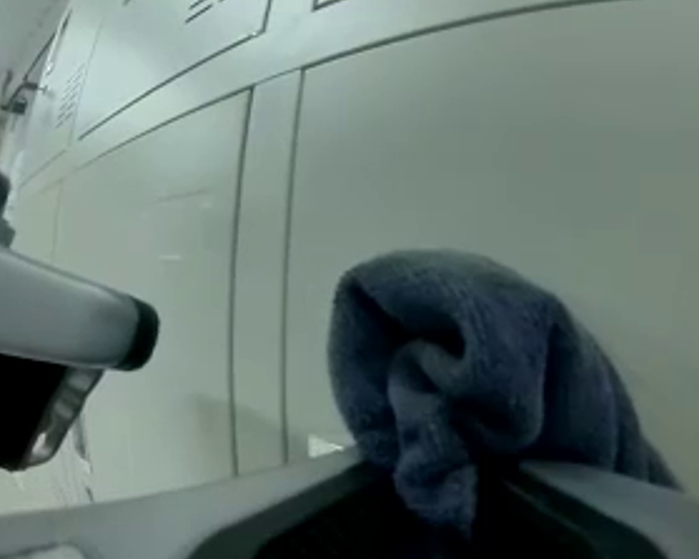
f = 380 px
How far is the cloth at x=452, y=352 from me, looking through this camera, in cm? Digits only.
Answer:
8.2
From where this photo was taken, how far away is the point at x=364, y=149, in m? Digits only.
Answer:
0.129
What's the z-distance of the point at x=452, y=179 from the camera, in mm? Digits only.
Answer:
109
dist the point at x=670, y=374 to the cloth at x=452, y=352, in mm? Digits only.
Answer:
58
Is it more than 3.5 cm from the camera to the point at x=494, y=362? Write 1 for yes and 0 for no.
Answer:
1
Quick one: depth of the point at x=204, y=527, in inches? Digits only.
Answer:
2.5
